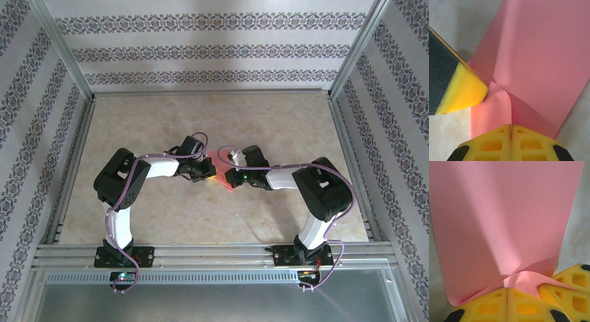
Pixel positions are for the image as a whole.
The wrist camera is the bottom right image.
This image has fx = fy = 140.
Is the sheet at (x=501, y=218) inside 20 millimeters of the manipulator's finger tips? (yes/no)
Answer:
no
